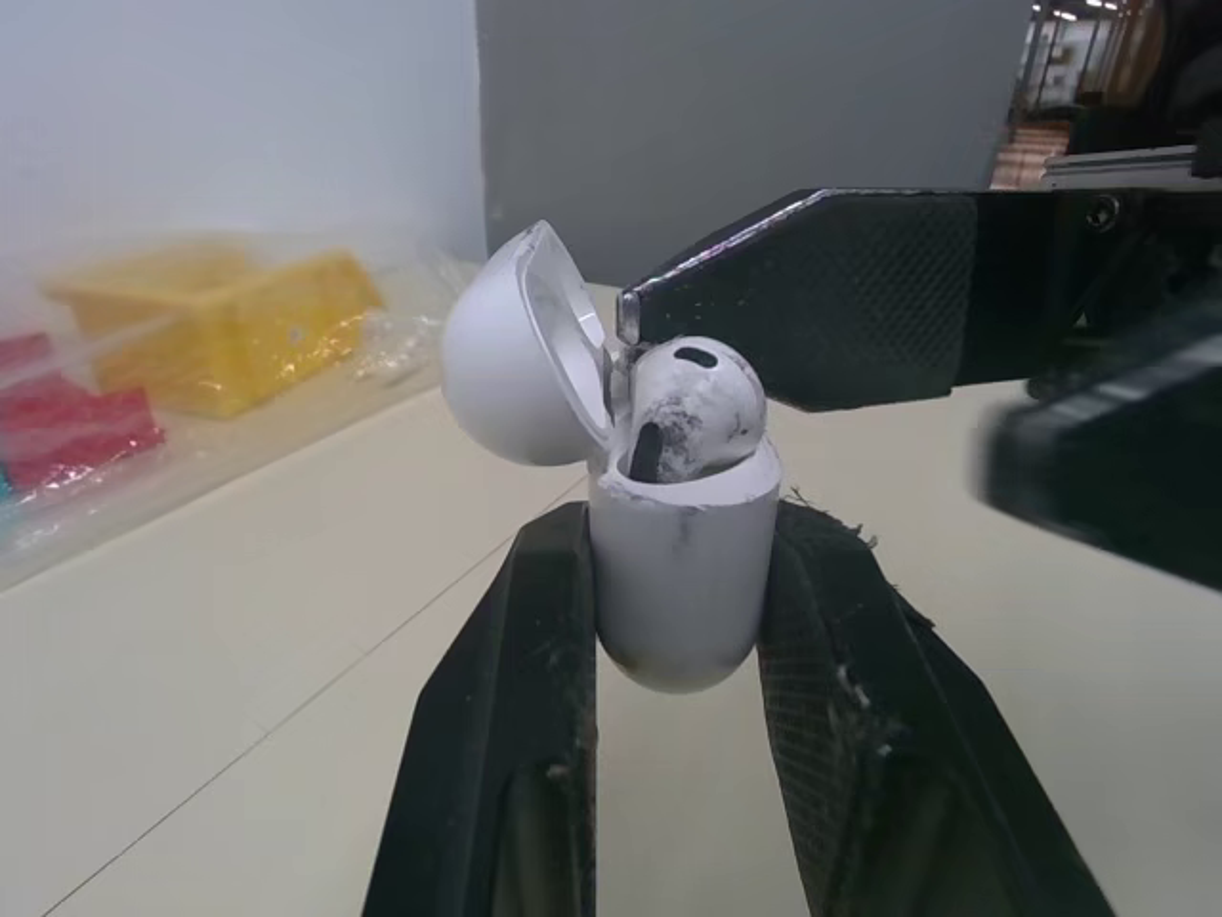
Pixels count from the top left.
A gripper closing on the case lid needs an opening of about 18 mm.
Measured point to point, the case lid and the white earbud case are 27 mm apart.
